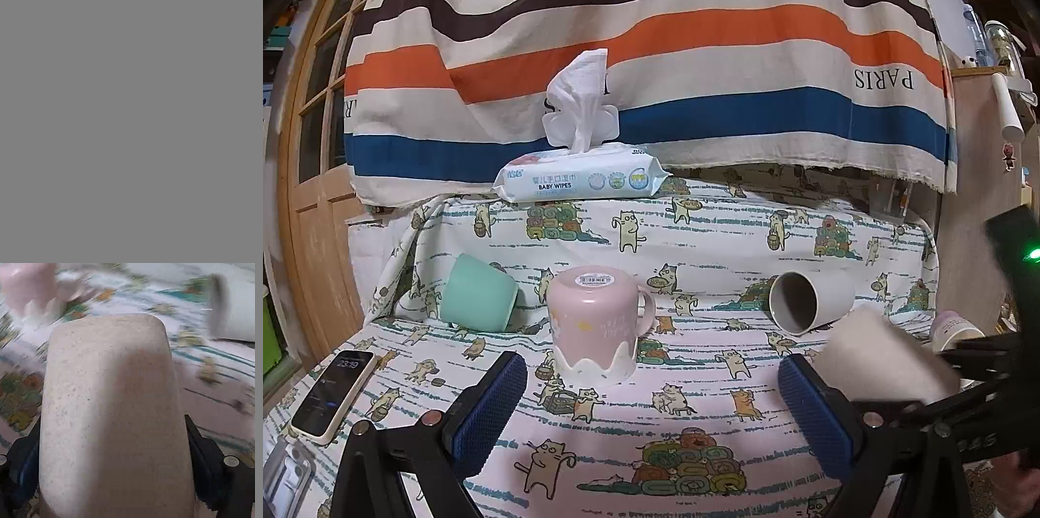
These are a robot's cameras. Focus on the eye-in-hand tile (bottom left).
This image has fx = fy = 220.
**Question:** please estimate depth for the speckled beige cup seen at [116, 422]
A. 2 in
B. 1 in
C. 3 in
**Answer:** C

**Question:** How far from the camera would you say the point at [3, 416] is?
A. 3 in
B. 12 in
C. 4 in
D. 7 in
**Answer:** D

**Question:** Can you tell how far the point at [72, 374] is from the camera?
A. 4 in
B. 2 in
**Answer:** A

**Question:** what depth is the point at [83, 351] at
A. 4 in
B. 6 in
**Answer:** A

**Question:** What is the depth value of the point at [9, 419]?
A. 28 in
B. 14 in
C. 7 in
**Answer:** C

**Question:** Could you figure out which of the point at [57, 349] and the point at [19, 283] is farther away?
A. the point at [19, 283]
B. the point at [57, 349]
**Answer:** A

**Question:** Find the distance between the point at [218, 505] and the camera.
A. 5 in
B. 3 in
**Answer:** B

